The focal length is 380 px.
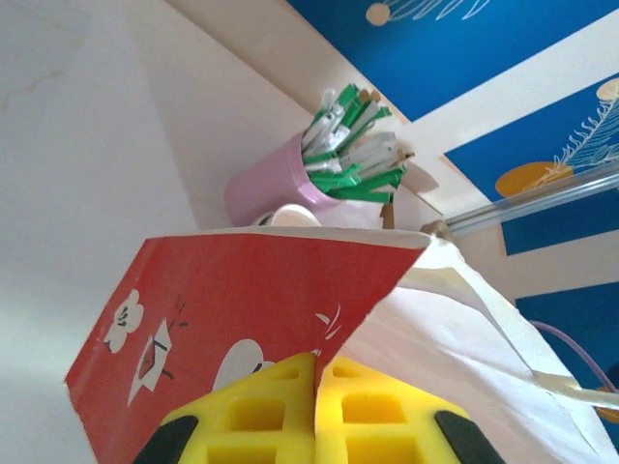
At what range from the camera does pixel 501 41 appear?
60.0 cm

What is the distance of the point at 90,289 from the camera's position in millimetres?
382

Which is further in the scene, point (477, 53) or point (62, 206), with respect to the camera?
point (477, 53)

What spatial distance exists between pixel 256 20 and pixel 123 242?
411mm

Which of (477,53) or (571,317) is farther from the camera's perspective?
(571,317)

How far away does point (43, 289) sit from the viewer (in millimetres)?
354

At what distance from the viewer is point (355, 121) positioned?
0.460 m

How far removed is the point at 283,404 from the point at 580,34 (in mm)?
744

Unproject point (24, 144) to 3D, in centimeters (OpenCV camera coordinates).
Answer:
(-28.8, -8.8, 37.9)

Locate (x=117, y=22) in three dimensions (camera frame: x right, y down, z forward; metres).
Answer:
(-0.255, -0.276, 0.498)

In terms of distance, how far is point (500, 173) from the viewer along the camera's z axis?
88.3cm

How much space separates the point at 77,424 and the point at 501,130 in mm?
829

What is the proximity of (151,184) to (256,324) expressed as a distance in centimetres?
39.9

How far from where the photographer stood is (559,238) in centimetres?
87.4

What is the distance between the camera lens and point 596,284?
2.582ft

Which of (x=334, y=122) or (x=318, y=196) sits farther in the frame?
(x=318, y=196)

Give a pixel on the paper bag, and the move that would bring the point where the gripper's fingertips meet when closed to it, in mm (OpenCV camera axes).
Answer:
(232, 319), offset (-28, -5, 36)

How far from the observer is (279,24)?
0.606 m
